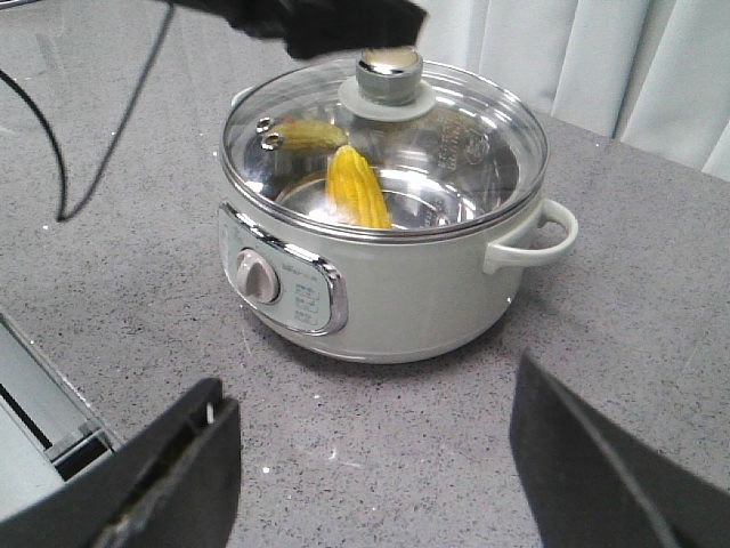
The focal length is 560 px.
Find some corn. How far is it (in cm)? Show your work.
Location: (354, 191)
Edge pixels: (327, 199), (378, 182)
Apparent size = √((378 - 327)² + (199 - 182)²) = 54 px
Real size ≈ 4.5 cm
Distance = focal length × real size / apparent size = 560 × 4.5 / 54 = 46.7 cm
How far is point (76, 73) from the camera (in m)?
0.80
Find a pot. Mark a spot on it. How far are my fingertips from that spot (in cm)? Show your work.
Where the fingertips would meet: at (375, 415), depth ≈ 11.7 cm
Pot: at (379, 314), depth ≈ 36.8 cm
Forward = object depth - fingertip depth = 36.8 - 11.7 = 25.1 cm
Right of the fingertips ≈ 0.9 cm
Down from the fingertips ≈ 0.3 cm
Distance = √(forward² + right² + down²) = √(25.1² + 0.9² + 0.3²) = 25.1 cm
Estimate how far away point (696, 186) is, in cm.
63.5
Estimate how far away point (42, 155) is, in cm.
63.8
